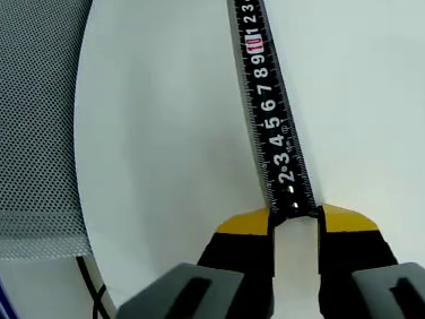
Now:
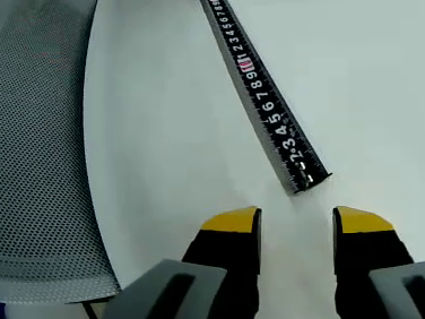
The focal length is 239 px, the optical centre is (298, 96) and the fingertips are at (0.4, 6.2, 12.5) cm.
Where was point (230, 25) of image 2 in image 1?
out of view
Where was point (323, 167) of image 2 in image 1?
[308, 180]
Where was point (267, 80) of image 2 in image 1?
[274, 71]
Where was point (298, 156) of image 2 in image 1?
[284, 160]
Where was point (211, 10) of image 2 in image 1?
out of view
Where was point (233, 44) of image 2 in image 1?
[245, 14]
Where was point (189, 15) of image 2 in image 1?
out of view
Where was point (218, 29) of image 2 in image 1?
out of view
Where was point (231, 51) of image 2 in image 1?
[239, 22]
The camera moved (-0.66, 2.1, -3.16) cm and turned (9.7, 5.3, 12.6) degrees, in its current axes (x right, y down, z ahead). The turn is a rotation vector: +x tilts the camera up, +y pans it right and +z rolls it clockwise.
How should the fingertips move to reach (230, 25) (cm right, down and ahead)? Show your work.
Match in image 1: out of view, so can't triangulate
Estimated depth ≈ 20.5 cm
Right of the camera ≈ -6.2 cm
Down from the camera ≈ -6.5 cm
From the fingertips = (right, down, depth) - fingertips = (-6.2, -6.5, 20.5) - (0.4, 6.2, 12.5) = (-6.6, -12.7, 8.0) cm
Would the fingertips close on that exact spot? no
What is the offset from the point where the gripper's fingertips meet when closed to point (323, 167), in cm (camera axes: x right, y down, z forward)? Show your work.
Match in image 1: (308, 180)
Lens distortion: small
With the camera's turn undone = (308, 180) rotated by (-9.7, -5.3, -12.6) degrees = (310, 226)
Parallax in y = 226 - 167 = 59 px
Pixels from centre = 226 - 96 = 130 px
Depth = (focal length · move down - pixels from centre · move ahead) / parallax = (239 · 2.1 - 130 · (-3.16)) / 59 = (501.9 - (-410.8)) / 59 = 912.7 / 59 = 15.5 cm
Right of the camera ≈ 1.7 cm
Down from the camera ≈ 4.8 cm
From the fingertips = (right, down, depth) - fingertips = (1.7, 4.8, 15.5) - (0.4, 6.2, 12.5) = (1.3, -1.4, 3.0) cm
Would the fingertips close on that exact spot? no
